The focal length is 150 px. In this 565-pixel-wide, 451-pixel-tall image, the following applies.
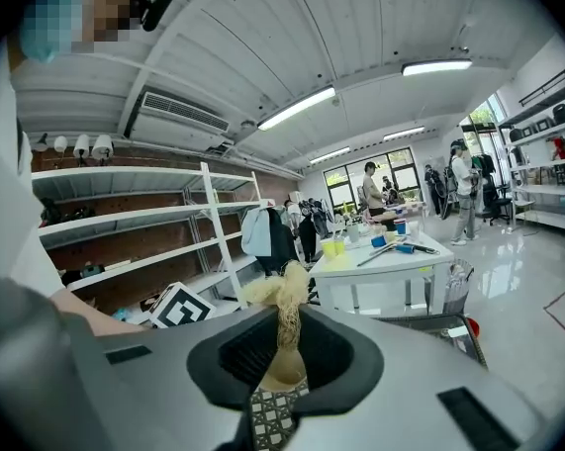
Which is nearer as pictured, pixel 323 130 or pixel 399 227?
pixel 399 227

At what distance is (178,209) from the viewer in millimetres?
1383

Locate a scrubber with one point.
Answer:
(282, 292)

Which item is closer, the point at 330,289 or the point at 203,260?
the point at 330,289

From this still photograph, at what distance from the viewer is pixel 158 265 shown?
5.106 ft

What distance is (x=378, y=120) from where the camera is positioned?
109.32 inches

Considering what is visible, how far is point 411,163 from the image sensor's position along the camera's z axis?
3.77m

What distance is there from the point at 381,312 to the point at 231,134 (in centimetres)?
351.7

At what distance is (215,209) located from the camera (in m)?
1.74

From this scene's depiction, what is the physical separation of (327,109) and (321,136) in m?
1.12

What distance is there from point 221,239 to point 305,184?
170.98 inches

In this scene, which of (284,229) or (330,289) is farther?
(284,229)

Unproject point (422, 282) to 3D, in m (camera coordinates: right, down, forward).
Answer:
(1.484, 0.604, 1.158)

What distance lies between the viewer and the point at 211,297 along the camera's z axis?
6.583 ft

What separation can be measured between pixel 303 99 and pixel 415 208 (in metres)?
2.24

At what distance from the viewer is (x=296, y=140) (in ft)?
11.41

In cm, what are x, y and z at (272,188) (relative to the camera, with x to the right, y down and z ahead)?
(-28.9, -107.0, 422.7)

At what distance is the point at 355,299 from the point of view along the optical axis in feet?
4.11
